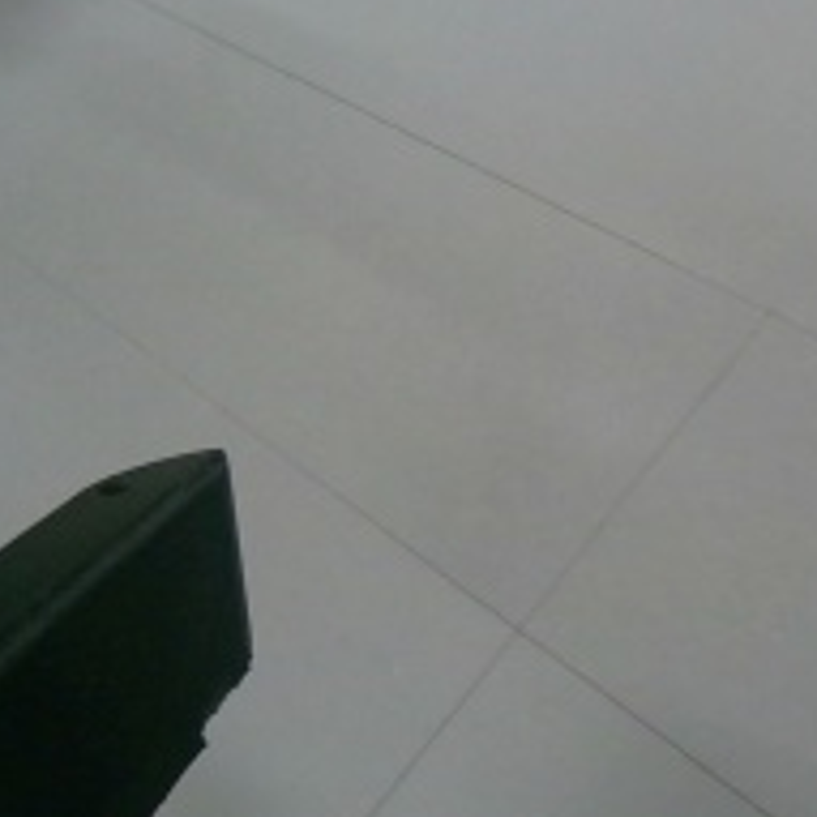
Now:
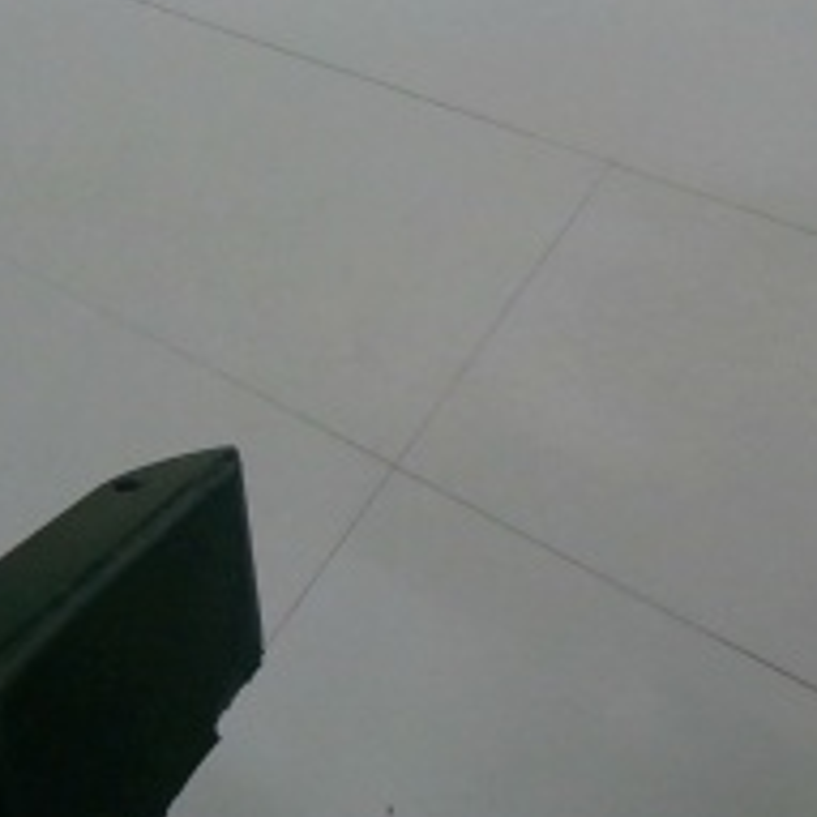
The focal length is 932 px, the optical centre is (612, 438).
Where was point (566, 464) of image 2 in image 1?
[705, 653]
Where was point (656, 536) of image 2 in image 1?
[800, 752]
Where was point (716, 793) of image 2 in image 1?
out of view
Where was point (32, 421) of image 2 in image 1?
hidden
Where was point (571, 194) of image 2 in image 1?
[725, 343]
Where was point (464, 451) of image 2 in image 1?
[595, 622]
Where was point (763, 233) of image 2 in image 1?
out of view
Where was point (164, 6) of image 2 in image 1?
[311, 82]
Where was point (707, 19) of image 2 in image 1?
out of view
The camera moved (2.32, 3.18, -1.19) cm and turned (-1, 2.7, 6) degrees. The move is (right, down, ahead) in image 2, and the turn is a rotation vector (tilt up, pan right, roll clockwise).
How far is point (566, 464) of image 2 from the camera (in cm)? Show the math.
In image 1: (705, 653)
Lens distortion: small
Without the rotation = (705, 653) rotated by (1, -2.7, -6) degrees = (682, 627)
Disparity in y = 627 − 464 = 163 px
Pixels from centre = 627 − 438 = 189 px
Depth = (focal length × move down − pixels from centre × move ahead) / disparity = (932 × 3.18 − 189 × (-1.19)) / 163 = (2963.76 − (-224.91)) / 163 = 3188.67 / 163 = 19.6 cm
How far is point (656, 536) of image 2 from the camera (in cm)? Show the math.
In image 1: (800, 752)
Lens distortion: small
Without the rotation = (800, 752) rotated by (1, -2.7, -6) degrees = (784, 713)
Disparity in y = 713 − 536 = 177 px
Pixels from centre = 713 − 438 = 275 px
Depth = (focal length × move down − pixels from centre × move ahead) / disparity = (932 × 3.18 − 275 × (-1.19)) / 177 = (2963.76 − (-327.25)) / 177 = 3291.01 / 177 = 18.6 cm
